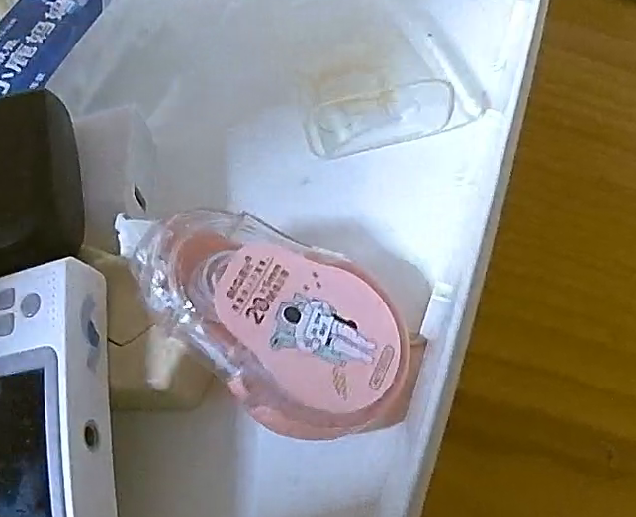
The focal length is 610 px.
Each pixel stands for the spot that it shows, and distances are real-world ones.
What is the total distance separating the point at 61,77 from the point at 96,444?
31.2 cm

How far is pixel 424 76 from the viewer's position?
20.11 inches

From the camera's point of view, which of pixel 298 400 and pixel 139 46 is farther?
pixel 139 46

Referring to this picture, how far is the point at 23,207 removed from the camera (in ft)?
1.129

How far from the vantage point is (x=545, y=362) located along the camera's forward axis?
40.7 centimetres

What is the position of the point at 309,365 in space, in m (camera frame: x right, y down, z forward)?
(-0.005, 0.060, 0.344)

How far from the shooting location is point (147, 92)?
528 mm

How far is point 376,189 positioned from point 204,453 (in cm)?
22.9

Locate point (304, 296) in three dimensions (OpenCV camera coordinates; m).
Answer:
(-0.008, 0.022, 0.356)

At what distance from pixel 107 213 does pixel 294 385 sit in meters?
0.178

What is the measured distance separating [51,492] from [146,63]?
40.1cm

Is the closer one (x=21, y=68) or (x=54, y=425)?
(x=54, y=425)

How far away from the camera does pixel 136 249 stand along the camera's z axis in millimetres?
365

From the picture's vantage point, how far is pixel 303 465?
360 millimetres

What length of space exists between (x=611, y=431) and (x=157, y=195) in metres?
0.378

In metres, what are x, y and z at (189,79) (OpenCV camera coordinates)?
(-0.113, -0.166, 0.531)

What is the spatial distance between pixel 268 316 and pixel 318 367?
0.040 metres

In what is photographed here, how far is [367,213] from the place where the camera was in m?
0.453

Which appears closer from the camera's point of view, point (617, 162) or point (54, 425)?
point (54, 425)

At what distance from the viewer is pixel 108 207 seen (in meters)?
0.404

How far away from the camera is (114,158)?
41.7 centimetres
